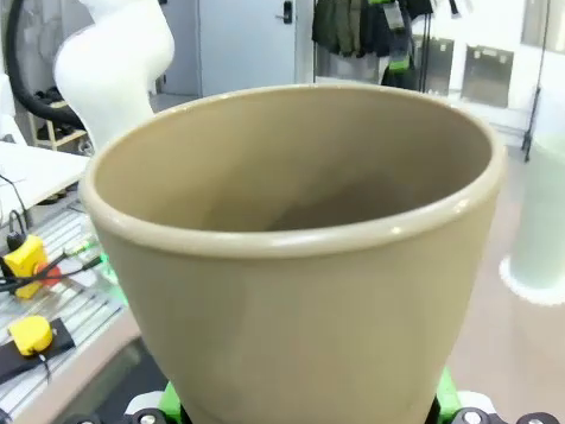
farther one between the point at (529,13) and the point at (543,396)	point at (529,13)
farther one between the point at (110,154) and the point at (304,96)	point at (304,96)
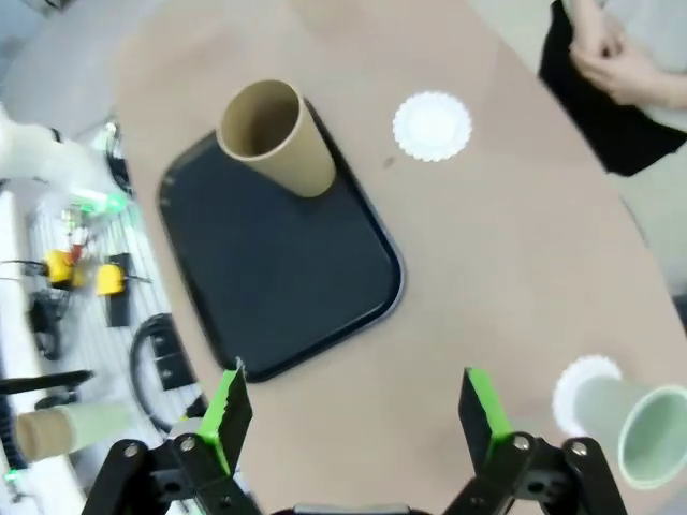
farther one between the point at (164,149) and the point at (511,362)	point at (164,149)
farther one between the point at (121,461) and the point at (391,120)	point at (391,120)
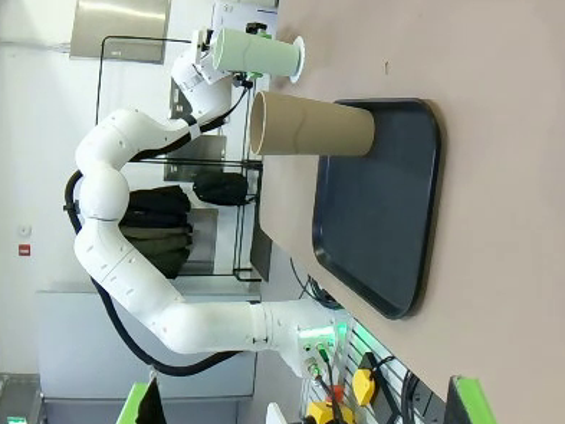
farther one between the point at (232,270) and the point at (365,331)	point at (232,270)
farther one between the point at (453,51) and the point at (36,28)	point at (36,28)
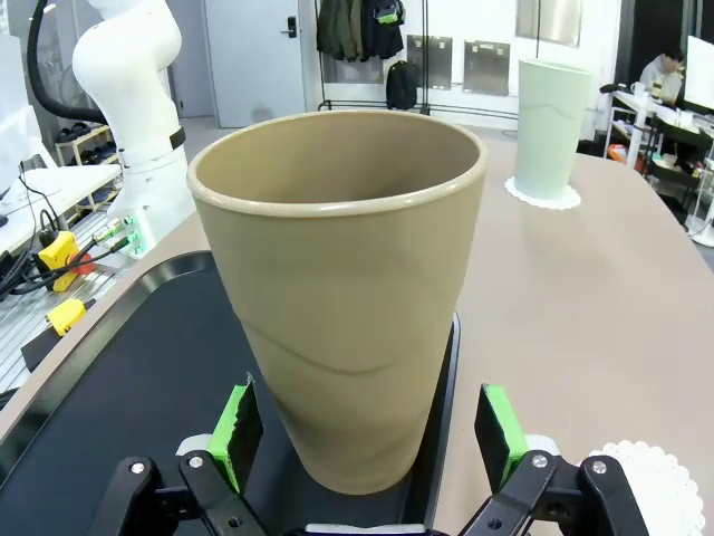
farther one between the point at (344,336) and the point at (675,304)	point at (675,304)
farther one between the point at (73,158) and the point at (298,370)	point at (73,158)
